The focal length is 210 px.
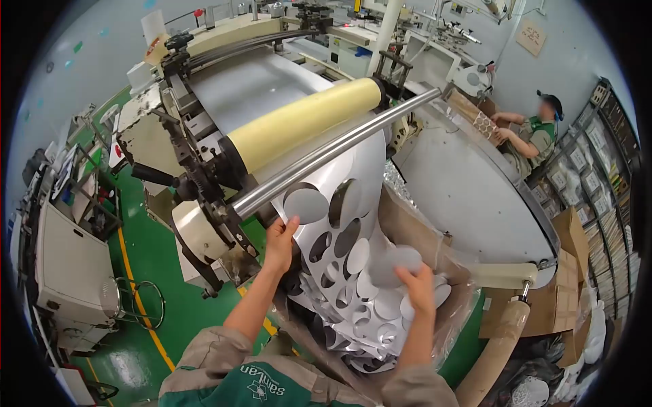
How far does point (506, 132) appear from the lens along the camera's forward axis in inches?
43.69

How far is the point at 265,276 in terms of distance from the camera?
1.128ft

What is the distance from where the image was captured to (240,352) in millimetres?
263

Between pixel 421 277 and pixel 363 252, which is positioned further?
pixel 363 252

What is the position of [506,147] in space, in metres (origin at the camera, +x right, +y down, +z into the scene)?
(1.576, -0.506, 1.287)

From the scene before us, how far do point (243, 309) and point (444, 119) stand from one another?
71.9 centimetres

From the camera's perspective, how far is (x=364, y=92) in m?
0.42

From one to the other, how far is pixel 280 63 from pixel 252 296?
2.395ft

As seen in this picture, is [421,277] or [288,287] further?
[288,287]

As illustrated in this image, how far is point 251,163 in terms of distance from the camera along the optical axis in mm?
331

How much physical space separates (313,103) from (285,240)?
263 millimetres

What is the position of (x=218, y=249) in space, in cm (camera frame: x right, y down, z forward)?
(-22.5, 9.3, 38.3)

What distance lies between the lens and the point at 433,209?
0.77 metres

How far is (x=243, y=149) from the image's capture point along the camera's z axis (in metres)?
0.31

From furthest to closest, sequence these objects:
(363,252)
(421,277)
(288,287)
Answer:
(288,287) > (363,252) > (421,277)

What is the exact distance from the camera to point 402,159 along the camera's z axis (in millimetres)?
766

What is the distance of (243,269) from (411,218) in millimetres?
588

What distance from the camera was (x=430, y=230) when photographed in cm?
65.0

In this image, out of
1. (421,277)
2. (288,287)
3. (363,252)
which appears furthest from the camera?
(288,287)

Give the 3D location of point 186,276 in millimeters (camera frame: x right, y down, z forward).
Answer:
(-739, 375, 874)

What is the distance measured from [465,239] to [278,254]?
2.378 ft

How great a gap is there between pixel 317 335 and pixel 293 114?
0.78 m
